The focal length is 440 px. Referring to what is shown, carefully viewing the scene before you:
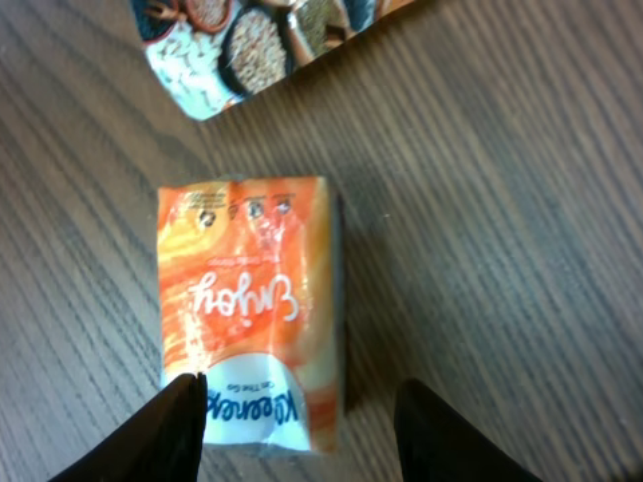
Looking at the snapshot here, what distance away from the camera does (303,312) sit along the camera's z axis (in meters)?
0.116

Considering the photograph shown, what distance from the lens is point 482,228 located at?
0.136 metres

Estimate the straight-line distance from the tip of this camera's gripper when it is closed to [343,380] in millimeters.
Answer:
41

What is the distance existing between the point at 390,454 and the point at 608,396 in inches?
2.59

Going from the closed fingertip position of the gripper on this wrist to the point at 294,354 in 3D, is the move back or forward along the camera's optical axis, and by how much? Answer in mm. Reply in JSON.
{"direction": "forward", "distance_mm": 21}

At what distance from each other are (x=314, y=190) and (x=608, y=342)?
96 millimetres

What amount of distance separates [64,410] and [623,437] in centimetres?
18.4

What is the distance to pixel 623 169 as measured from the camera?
0.427 feet

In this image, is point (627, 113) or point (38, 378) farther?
point (38, 378)

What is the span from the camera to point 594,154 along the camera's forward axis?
0.431 feet

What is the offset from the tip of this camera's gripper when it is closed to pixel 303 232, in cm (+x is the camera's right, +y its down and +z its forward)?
(-0.1, -3.7, 2.1)

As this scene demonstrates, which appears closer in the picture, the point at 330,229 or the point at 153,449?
the point at 153,449

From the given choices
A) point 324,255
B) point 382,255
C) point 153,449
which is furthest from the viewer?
point 382,255

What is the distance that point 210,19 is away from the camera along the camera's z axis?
0.363ft

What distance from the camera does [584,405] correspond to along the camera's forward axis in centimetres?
12.9

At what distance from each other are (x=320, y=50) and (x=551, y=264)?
9.1 centimetres

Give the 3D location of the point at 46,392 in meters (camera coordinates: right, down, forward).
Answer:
(-0.103, 0.057, 0.157)

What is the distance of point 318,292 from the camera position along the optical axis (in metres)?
0.116

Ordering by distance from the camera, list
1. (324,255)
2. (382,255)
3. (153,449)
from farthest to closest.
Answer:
(382,255) → (324,255) → (153,449)

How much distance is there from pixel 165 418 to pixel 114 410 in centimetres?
10.0

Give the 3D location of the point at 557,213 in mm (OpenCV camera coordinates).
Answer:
(71, -8, 132)

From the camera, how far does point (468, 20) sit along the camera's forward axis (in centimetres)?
13.9

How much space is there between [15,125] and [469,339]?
0.184 meters

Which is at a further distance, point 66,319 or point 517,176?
point 66,319

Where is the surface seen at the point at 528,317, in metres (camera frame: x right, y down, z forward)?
(0.062, 0.023, 0.133)

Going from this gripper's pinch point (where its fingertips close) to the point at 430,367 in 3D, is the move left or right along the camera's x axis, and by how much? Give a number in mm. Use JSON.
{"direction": "right", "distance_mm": 38}

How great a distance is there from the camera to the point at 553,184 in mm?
133
